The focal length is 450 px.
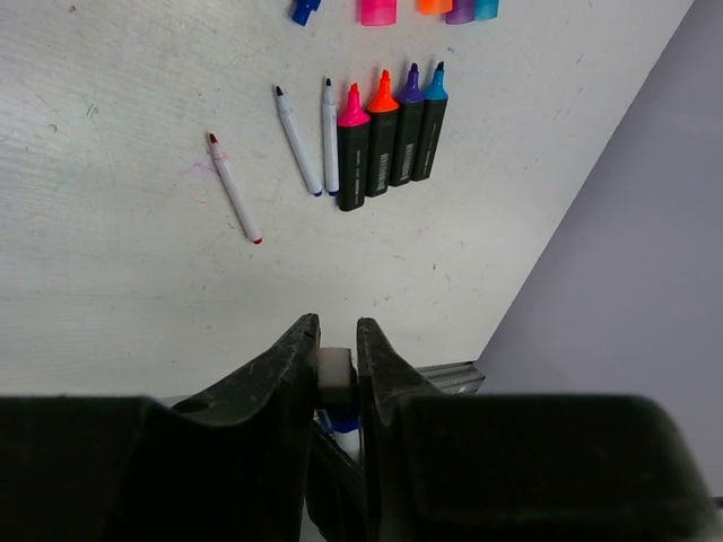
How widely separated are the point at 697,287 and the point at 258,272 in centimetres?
60.5

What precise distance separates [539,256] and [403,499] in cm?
77.8

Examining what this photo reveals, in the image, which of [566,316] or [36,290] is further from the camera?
[566,316]

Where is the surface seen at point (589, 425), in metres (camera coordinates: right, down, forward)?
(0.018, 0.011, 0.033)

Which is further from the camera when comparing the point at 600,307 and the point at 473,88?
the point at 600,307

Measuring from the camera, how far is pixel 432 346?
62.5 cm

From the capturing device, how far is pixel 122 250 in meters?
0.27

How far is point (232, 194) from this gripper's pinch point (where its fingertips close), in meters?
0.18

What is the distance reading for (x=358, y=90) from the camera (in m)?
0.32

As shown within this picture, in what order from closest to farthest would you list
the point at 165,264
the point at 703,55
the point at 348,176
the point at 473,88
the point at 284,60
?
the point at 284,60
the point at 165,264
the point at 348,176
the point at 473,88
the point at 703,55

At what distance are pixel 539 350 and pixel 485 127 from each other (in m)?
0.45

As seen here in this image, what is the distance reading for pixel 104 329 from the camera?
0.959 feet

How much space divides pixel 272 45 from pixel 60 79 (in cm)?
11.7

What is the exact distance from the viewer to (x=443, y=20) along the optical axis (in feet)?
1.11

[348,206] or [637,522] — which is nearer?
[637,522]

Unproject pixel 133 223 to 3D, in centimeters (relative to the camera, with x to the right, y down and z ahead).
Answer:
(-13.3, -3.2, 26.8)

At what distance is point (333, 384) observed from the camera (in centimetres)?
12.1

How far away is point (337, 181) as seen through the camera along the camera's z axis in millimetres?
343

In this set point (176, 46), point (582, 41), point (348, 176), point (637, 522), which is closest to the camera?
point (637, 522)

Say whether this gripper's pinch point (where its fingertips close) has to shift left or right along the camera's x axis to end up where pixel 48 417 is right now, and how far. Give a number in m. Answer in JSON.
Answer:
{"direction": "left", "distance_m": 0.018}

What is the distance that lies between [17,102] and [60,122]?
0.060 ft

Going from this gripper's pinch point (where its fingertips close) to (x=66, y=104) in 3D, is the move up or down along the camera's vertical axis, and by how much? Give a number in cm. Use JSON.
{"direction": "up", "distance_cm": 10.1}

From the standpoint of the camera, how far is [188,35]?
23.5 cm

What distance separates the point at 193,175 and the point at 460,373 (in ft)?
1.95

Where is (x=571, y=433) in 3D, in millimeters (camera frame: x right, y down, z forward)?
(16, 12, 33)

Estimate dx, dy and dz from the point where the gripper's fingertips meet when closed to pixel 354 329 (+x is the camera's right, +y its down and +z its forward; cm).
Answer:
(0.7, 4.1, 32.9)

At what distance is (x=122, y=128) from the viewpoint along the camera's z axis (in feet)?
0.78
